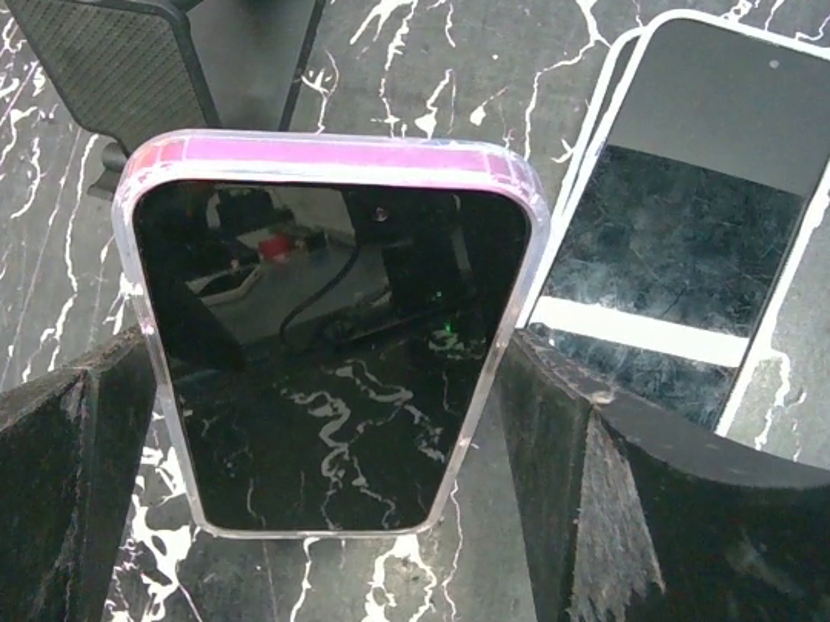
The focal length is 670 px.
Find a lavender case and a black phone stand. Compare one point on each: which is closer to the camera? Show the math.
Lavender case: pixel (277, 160), depth ≈ 10.6 cm
Black phone stand: pixel (172, 52), depth ≈ 21.0 cm
Depths: 10.6 < 21.0
Answer: lavender case
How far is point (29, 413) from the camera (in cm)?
9.2
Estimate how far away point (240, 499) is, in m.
0.18
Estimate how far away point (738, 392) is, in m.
0.23
